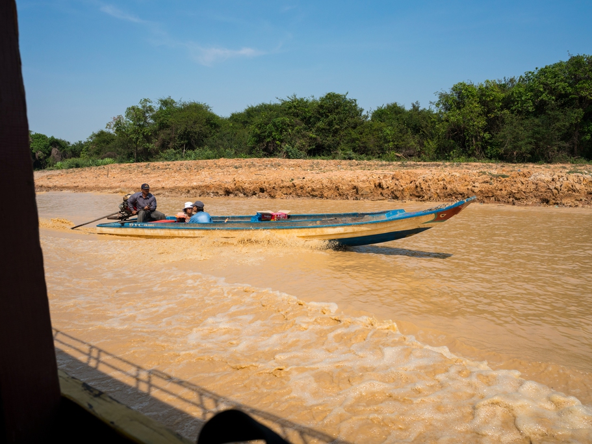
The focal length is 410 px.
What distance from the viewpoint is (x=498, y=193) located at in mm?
15022

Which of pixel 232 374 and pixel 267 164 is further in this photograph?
pixel 267 164

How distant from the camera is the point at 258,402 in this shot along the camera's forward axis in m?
3.46

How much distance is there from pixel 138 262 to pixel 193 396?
17.0 ft

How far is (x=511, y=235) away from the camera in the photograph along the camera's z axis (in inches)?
409

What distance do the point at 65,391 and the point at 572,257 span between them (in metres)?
9.24

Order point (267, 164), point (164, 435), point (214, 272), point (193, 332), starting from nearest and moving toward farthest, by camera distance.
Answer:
point (164, 435)
point (193, 332)
point (214, 272)
point (267, 164)

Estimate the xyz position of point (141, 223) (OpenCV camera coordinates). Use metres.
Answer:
(-3.93, 0.03, 10.29)

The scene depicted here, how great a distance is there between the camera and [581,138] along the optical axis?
2295 cm

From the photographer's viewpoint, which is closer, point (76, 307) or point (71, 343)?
point (71, 343)

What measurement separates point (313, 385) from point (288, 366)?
16.2 inches

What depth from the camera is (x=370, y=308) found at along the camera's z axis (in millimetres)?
5662

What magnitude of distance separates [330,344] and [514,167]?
1771 centimetres

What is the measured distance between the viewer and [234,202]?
1803 cm

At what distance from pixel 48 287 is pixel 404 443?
604 cm

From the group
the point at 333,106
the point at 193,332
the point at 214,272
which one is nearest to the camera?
the point at 193,332

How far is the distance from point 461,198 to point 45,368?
51.5 feet

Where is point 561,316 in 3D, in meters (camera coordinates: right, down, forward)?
(3.44, 1.23, 5.44)

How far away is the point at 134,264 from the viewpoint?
26.4 feet

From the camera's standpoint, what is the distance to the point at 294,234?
864cm

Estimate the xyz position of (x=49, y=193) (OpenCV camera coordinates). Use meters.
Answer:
(-14.97, -1.74, 24.35)

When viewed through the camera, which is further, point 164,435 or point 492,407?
point 492,407

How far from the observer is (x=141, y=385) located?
3733 mm
